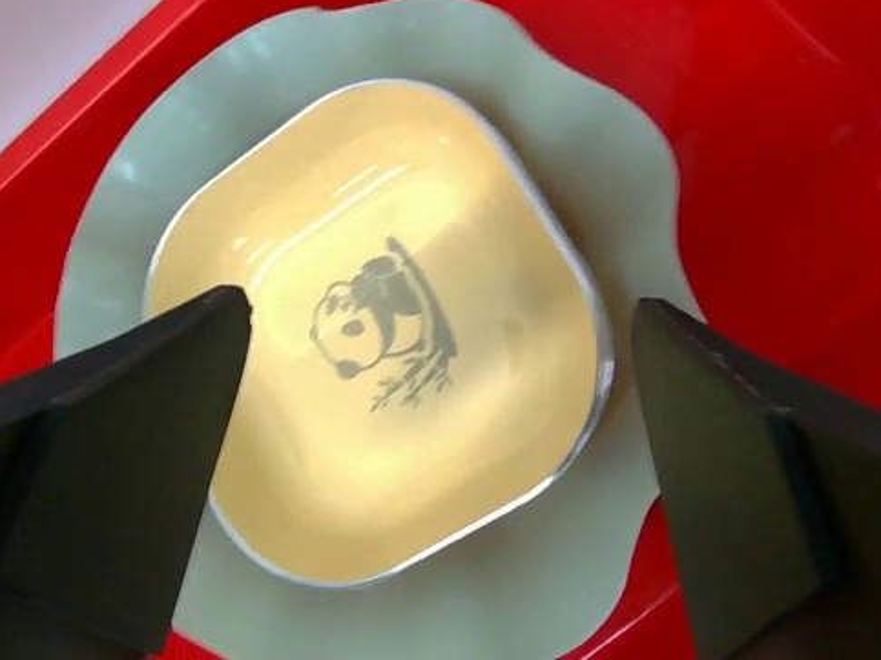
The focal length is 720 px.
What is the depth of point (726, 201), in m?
0.271
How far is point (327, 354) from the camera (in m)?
0.265
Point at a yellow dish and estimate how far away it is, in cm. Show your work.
Location: (425, 381)
Edge pixels: (263, 142), (477, 528)
Size in the image = sqrt((477 - 263)^2 + (528 - 142)^2) = 441 px
True size: about 14.7 cm
Depth = focal length * true size / size in the image = 720 * 14.7 / 441 = 24.0 cm
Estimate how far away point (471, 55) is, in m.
0.238
